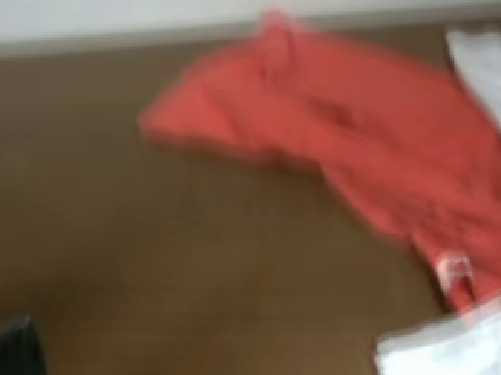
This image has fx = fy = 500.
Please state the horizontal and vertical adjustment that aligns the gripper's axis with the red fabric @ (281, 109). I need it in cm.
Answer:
right by 0.3 centimeters, then down by 6.6 centimeters
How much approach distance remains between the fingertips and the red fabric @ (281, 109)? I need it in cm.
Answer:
34.0 centimeters
